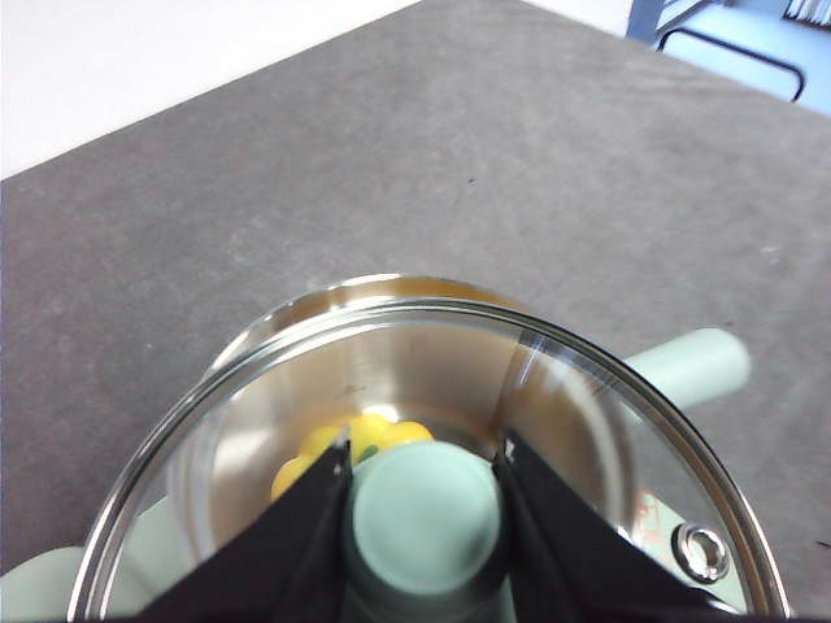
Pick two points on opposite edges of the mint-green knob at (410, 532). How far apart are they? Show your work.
Real span: about 2.7 cm
Endpoints: (344, 536), (502, 527)
Span in pixels = sqrt((502 - 344)^2 + (536 - 527)^2) = 158 px
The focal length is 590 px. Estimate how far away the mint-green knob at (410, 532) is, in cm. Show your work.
Distance from the camera = focal length * real span / span in pixels = 590 * 2.7 / 158 = 10.1 cm
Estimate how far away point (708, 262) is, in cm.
48.0
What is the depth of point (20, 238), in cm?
45.6
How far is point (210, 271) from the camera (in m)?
0.443
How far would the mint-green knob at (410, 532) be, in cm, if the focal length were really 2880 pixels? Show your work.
Distance from the camera = focal length * real span / span in pixels = 2880 * 2.7 / 158 = 49.2 cm
